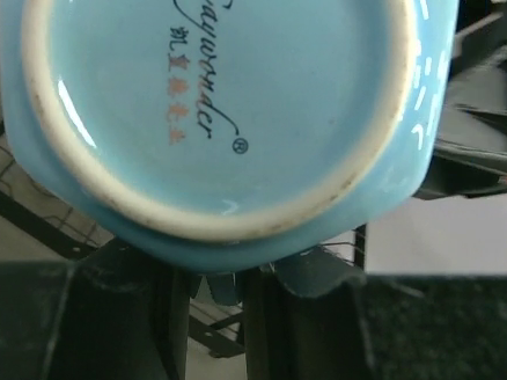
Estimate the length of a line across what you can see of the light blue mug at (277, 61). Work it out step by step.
Real size: about 7.6 cm
Edges: (0, 61), (448, 61)
Size in pixels = 448 - 0 = 448 px
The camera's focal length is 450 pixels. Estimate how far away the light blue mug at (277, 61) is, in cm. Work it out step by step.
Depth = focal length * real size / size in pixels = 450 * 7.6 / 448 = 7.6 cm
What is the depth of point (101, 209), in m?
0.076
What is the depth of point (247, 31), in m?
0.074
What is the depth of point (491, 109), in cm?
21.3
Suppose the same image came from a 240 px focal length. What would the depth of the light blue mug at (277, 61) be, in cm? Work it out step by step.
Depth = focal length * real size / size in pixels = 240 * 7.6 / 448 = 4.1 cm
